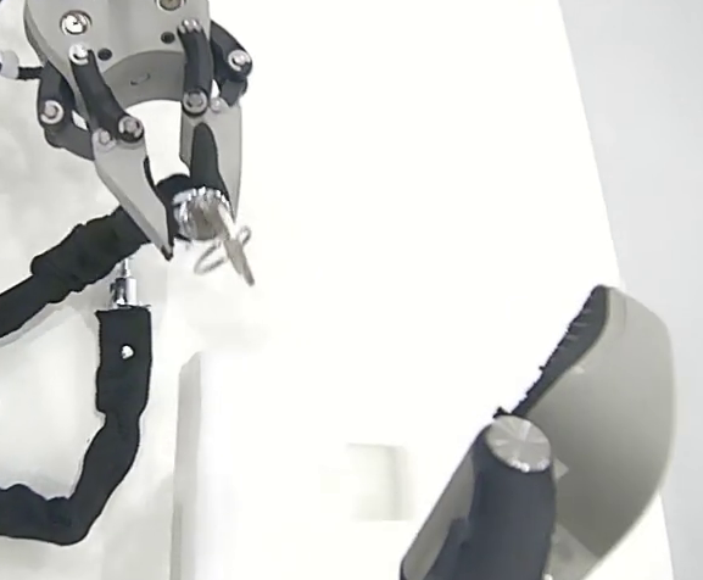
The distance between the camera and point (528,269) comes out to 47.1 cm.
The z-distance from the camera to point (623,61) is 175.8 cm.
Along the camera's viewing axis, point (682,451) is 135.8 cm out.
Between point (219,349) and point (174,46), the one lying at greater depth is point (219,349).
The distance between the camera and point (698,360) comes out to 147.1 cm.
Point (82,266) has a depth from the camera of 30.7 cm.
